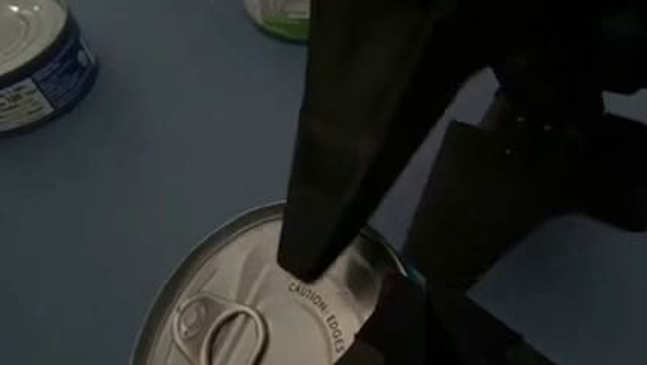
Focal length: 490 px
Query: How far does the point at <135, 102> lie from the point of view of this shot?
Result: About 0.273 metres.
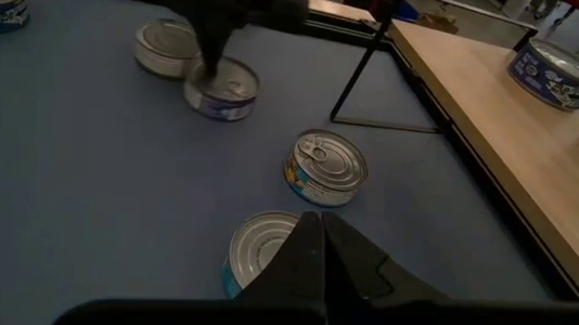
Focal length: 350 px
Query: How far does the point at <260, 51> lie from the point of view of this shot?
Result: About 0.527 metres.
